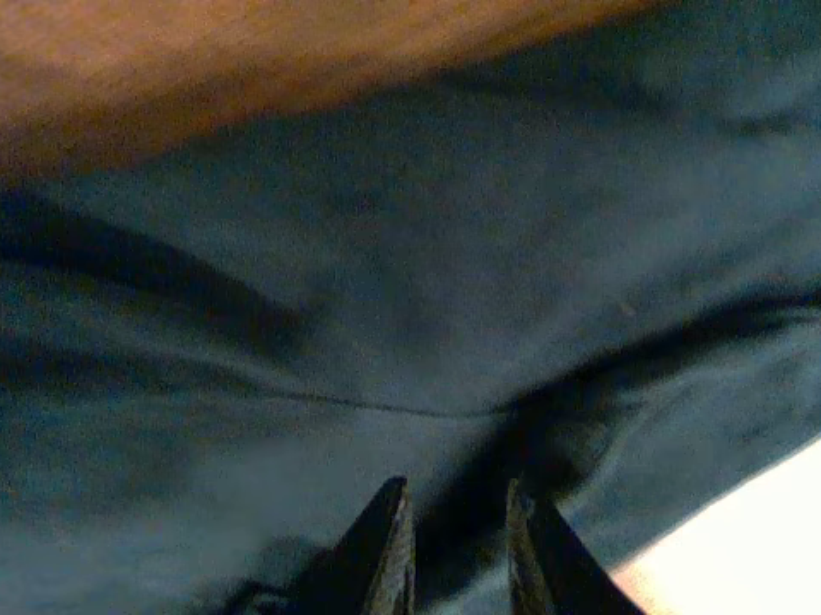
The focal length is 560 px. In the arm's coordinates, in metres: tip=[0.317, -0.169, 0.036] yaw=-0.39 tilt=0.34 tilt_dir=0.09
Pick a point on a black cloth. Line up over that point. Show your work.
Black cloth: at (568, 272)
Spot straight below the gripper: (396, 375)
Offset right in the picture: about 0.048 m
Offset up in the picture: about 0.025 m
Picture right, in the arm's axes = (cos(yaw), sin(yaw)) = (cos(-0.39), sin(-0.39)) = (0.925, -0.380)
Picture up, in the arm's axes = (-sin(yaw), cos(yaw)) = (0.380, 0.925)
Move = offset right * picture right + offset up * picture up = 0.048 * (0.925, -0.380) + 0.025 * (0.380, 0.925) = (0.054, 0.005) m
Goal = tip + move = (0.317, -0.169) + (0.054, 0.005) = (0.371, -0.164) m
Length of the move = sqrt(0.054^2 + 0.005^2) = 0.054 m
Lined up before moving (within 0.02 m)? 0.054 >= 0.02, so no
